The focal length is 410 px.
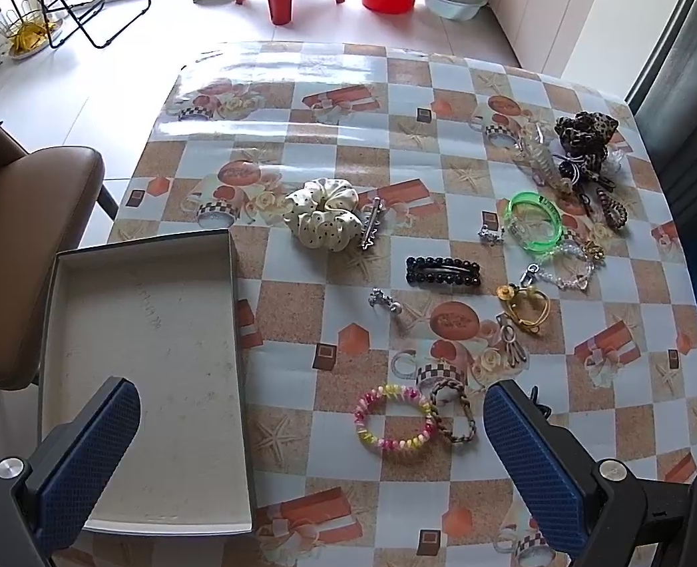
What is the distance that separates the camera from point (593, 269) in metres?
0.445

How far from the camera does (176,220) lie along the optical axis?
17.49 inches

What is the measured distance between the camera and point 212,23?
5.008 ft

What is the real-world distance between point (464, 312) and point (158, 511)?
1.184 feet

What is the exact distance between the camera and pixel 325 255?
17.13 inches

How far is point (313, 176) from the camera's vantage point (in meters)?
0.478

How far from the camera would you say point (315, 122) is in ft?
1.685

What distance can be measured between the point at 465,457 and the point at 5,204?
2.817 feet

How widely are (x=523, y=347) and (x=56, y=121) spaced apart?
5.779ft

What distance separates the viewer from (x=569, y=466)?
0.076m

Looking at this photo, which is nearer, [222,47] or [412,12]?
[222,47]

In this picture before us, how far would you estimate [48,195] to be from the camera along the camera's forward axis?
0.595 metres

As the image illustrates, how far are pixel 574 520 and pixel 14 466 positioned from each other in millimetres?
120

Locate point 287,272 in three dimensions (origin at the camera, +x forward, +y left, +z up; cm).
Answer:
(42.4, 6.3, 1.2)

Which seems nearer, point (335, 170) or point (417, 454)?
point (417, 454)

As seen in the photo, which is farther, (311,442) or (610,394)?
(610,394)

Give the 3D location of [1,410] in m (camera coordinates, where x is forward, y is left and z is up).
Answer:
(0.819, 0.971, -0.384)
